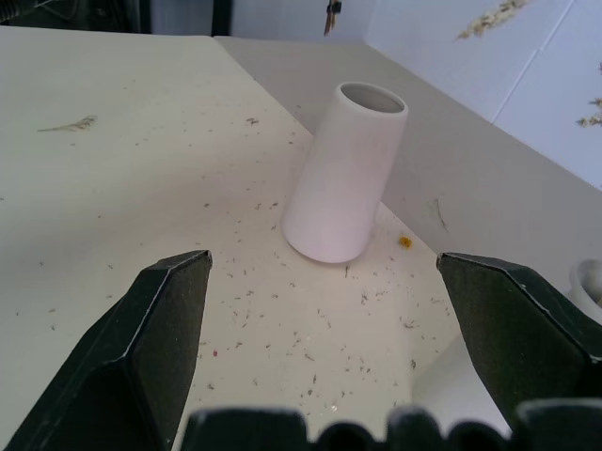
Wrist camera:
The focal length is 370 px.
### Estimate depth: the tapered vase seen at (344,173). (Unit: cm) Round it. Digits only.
27

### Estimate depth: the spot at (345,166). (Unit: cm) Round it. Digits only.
27

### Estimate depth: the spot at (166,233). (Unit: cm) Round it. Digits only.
31

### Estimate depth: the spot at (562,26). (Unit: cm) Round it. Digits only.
58

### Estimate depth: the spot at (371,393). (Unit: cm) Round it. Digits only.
25

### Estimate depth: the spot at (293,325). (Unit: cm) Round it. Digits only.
28

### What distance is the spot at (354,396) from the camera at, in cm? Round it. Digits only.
25

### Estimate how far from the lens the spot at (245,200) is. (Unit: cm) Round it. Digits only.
37

